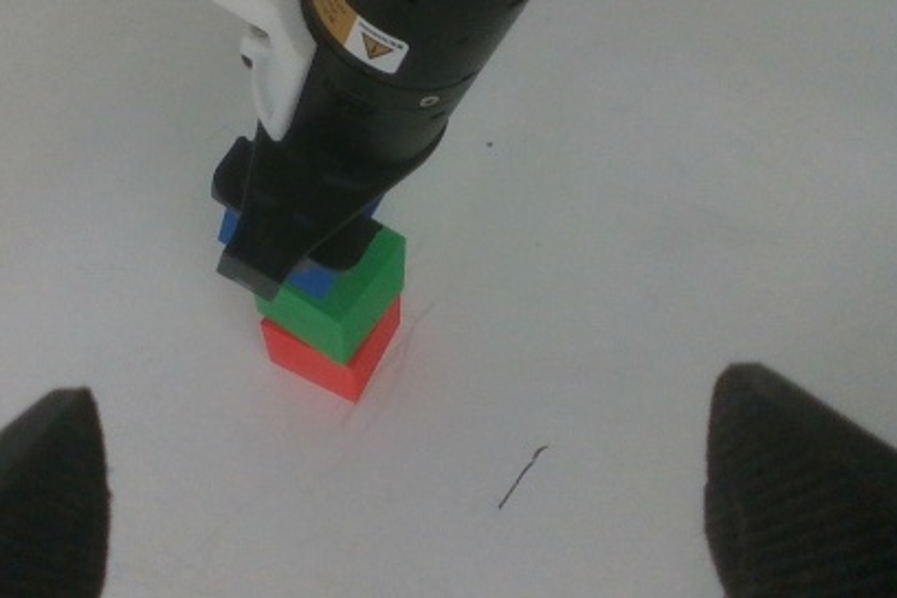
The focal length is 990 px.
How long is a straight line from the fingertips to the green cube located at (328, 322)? Around 12.2 inches.
